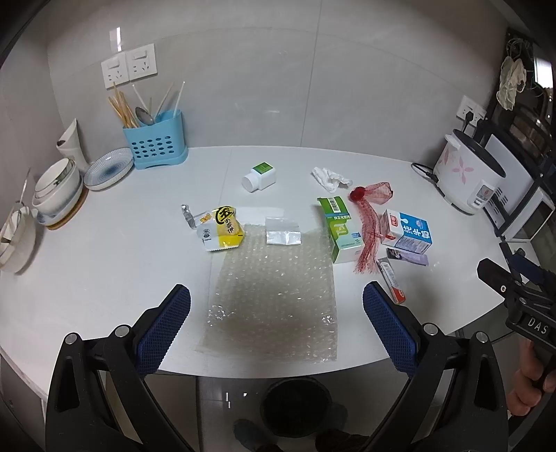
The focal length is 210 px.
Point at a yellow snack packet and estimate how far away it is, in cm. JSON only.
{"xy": [224, 227], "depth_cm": 36.1}
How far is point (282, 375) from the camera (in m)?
0.24
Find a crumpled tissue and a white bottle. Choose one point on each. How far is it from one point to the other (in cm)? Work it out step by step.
Crumpled tissue: pixel (329, 176), depth ≈ 48.7 cm
White bottle: pixel (261, 176), depth ≈ 43.3 cm
Gap in the image plane ≈ 15.9 cm
Depth gap = 48.7 − 43.3 = 5.4 cm
Total distance = √(gap in the image plane² + depth gap²) = √(15.9² + 5.4²) = 16.8 cm
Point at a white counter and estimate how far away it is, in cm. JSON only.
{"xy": [104, 250], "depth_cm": 33.4}
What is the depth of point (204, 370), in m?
0.24
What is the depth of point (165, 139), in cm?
44.7
